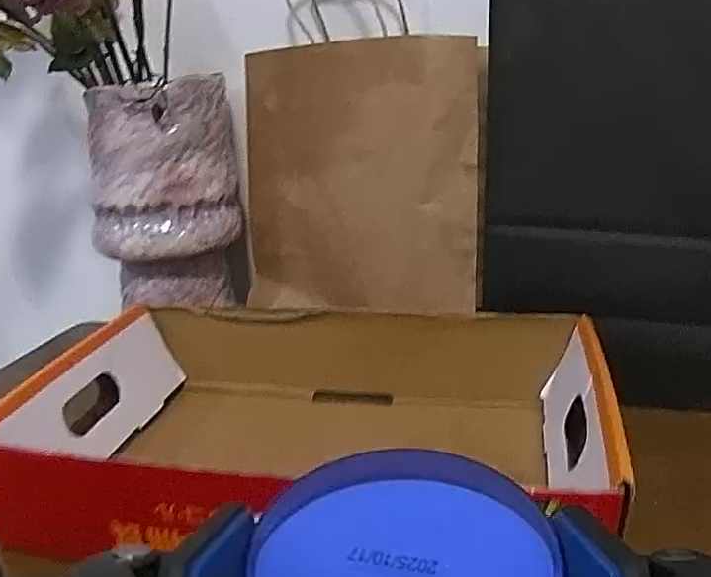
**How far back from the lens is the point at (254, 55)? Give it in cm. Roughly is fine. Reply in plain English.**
Maybe 62 centimeters.

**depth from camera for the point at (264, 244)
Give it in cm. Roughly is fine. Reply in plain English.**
I'd estimate 64 centimeters.

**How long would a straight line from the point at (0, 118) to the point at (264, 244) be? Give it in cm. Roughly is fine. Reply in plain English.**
That's roughly 38 centimeters.

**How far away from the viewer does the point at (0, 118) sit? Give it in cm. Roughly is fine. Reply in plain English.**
The point at (0, 118) sits about 75 centimeters away.

